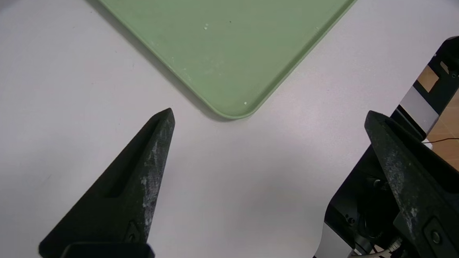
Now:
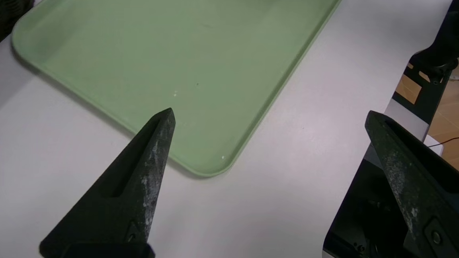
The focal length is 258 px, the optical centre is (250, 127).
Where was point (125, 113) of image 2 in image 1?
[151, 37]
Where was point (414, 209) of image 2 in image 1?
on the gripper
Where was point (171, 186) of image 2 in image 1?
[189, 123]
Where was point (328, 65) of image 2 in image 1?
[363, 31]
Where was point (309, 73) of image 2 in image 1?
[343, 35]
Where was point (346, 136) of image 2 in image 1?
[367, 107]
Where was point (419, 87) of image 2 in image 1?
[436, 78]
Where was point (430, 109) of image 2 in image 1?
[442, 101]
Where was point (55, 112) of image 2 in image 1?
[76, 21]
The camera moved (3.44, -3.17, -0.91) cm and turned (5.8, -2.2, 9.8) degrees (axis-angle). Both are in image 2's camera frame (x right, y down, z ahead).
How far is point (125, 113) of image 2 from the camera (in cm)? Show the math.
Match in image 1: (151, 37)
Lens distortion: small
Corrected for the turn = (151, 37) rotated by (-5.8, 2.2, -9.8) degrees = (153, 83)
Parallax in y = 83 − 113 = -30 px
Pixels from centre = 83 − 127 = -44 px
Depth = (focal length × move down − pixels from centre × move ahead) / parallax = (258 × (-3.17) − (-44) × (-0.91)) / (-30) = (-817.86 − 40.04) / (-30) = -857.9 / (-30) = 28.6 cm
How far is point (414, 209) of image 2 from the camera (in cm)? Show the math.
Match in image 1: it moves with the camera, so can't triangulate
Estimated depth ≈ 8.6 cm
